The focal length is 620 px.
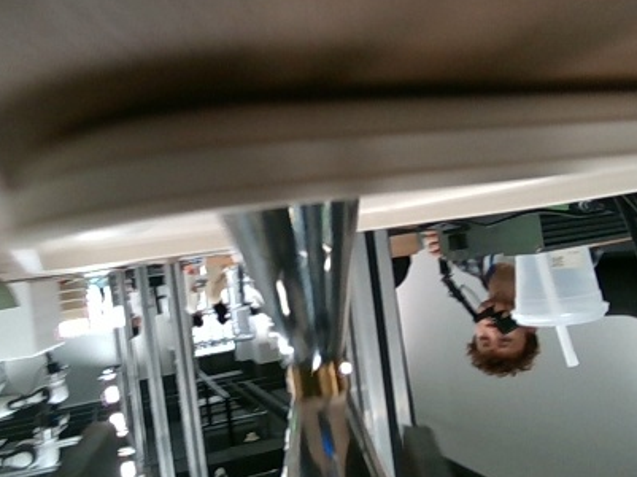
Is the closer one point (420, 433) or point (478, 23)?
point (478, 23)

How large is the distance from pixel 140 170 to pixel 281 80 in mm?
21

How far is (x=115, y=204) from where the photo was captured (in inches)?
2.94

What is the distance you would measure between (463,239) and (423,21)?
0.515 metres

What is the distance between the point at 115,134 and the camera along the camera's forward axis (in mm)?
76

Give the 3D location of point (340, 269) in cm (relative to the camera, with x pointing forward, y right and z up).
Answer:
(11.9, 0.4, -0.6)

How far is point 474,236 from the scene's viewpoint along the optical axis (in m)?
0.552

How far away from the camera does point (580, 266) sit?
31.60 inches

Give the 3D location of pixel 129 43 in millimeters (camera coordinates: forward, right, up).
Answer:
(56, -18, 18)

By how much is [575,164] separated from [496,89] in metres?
0.019

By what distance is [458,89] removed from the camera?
9.5 cm

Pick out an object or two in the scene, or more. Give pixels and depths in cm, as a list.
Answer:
- jigger (310, 286): 11.7 cm

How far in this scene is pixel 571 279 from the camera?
79.6 cm

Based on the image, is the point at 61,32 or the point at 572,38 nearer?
the point at 61,32

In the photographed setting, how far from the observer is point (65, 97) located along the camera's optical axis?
71mm

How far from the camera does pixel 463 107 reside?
0.300 ft

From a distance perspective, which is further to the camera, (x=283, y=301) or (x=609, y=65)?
(x=283, y=301)

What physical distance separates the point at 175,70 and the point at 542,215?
46.9 cm
